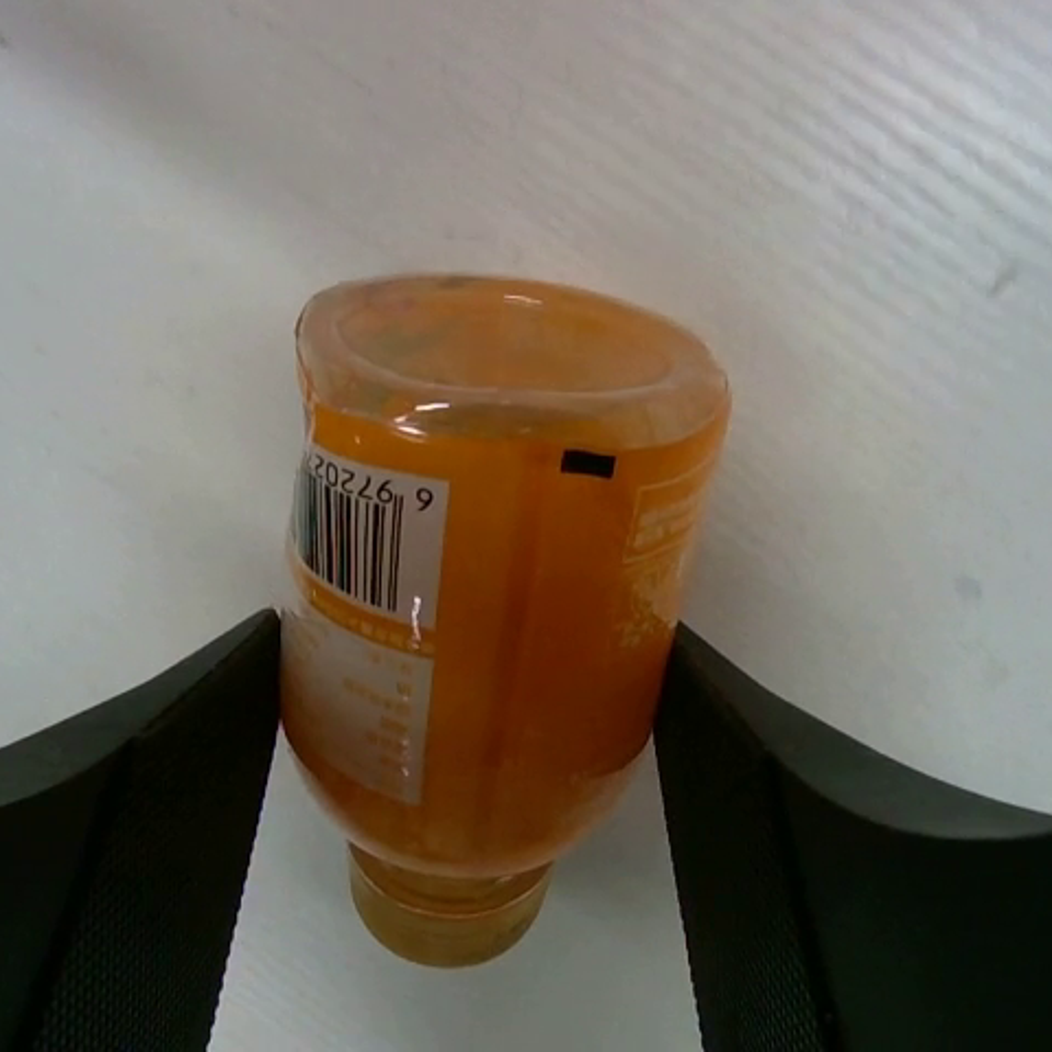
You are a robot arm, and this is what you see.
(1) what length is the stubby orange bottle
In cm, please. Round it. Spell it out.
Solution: Twelve centimetres
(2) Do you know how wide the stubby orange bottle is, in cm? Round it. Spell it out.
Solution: Six centimetres
